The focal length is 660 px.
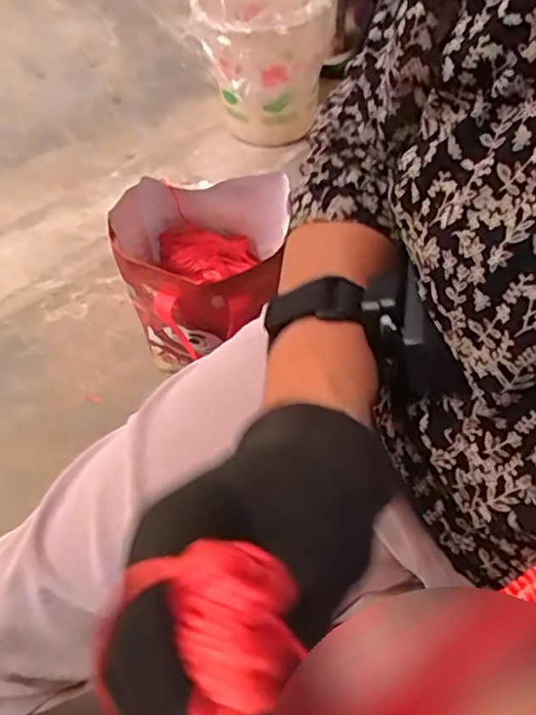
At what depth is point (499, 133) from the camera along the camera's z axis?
23.4cm

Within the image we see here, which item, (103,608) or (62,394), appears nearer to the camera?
(103,608)

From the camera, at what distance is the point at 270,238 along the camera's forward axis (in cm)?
87.3

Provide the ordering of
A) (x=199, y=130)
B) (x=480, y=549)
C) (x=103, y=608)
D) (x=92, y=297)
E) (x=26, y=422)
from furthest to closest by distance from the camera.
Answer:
(x=199, y=130) → (x=92, y=297) → (x=26, y=422) → (x=103, y=608) → (x=480, y=549)

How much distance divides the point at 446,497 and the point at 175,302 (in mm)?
477

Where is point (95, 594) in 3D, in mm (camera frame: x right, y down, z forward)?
(-115, 158, 429)

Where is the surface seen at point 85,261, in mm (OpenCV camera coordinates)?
(-282, -148, 1018)

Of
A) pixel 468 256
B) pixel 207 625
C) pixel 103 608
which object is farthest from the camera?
pixel 103 608

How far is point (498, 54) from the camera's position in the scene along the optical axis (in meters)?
0.23

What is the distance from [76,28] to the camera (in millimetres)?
1175

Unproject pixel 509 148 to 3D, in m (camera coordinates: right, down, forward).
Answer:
(0.083, -0.071, 0.230)

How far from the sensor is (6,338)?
974 millimetres

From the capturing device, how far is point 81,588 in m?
0.43

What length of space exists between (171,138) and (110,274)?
279 millimetres

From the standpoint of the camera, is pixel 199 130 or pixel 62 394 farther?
pixel 199 130

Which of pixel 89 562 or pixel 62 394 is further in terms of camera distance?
pixel 62 394

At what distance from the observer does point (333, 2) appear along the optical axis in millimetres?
942

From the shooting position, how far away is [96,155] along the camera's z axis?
1113 mm

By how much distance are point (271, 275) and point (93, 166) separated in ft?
1.77

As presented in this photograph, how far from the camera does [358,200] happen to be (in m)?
0.34

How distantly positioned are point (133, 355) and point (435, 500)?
0.66 meters

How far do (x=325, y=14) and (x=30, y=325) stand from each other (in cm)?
60.8

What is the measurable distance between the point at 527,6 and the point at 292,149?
2.899 ft
